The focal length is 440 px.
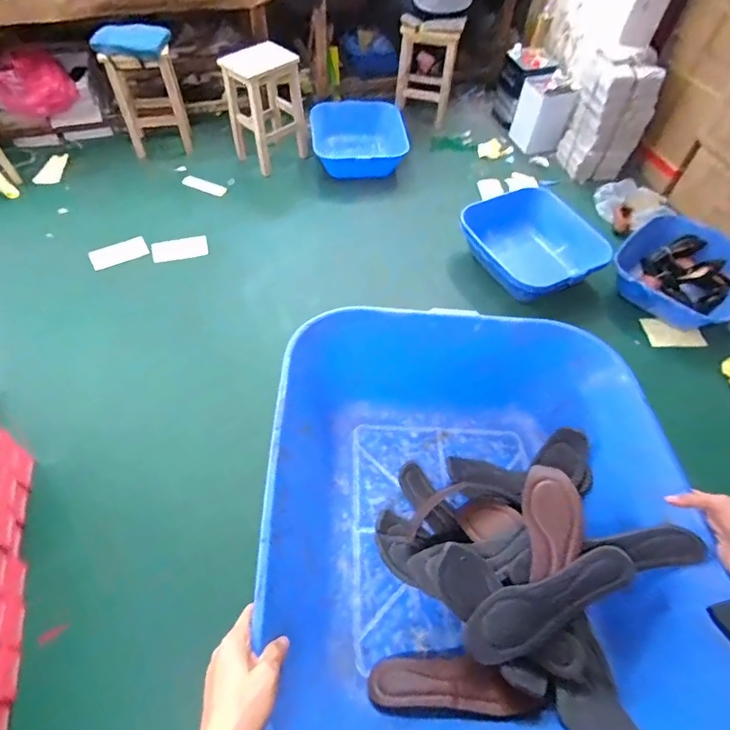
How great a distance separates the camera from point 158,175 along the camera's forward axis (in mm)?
2401

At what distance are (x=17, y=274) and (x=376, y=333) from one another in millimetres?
2015

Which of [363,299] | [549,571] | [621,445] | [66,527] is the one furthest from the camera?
[363,299]

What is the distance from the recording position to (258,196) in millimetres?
2321

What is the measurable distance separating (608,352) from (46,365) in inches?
69.34

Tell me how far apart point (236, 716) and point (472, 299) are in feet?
6.07

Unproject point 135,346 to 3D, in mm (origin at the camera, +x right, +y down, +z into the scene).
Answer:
(-929, -68, 1784)

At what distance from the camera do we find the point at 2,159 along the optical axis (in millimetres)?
2129

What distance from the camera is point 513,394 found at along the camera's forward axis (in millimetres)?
751

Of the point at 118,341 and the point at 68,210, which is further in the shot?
the point at 68,210

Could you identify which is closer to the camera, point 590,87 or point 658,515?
point 658,515

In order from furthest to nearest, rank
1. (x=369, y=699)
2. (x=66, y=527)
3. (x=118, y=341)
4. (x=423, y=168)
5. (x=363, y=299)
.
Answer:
(x=423, y=168) → (x=363, y=299) → (x=118, y=341) → (x=66, y=527) → (x=369, y=699)

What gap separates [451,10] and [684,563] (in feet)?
8.77

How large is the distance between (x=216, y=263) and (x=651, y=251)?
1.95m

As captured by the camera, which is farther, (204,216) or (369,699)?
(204,216)

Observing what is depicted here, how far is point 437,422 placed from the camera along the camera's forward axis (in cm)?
76.8

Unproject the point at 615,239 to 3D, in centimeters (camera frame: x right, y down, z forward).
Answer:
(113.7, -56.0, 207.2)

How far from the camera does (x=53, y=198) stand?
224.7 centimetres

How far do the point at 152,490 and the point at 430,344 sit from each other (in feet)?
4.54

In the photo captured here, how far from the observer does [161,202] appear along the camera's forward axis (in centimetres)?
227.0

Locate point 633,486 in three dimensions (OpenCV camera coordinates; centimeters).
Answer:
(37.1, 17.0, 60.4)

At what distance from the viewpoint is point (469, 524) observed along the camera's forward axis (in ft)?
2.02

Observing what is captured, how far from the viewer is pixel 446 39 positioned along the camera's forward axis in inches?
91.72
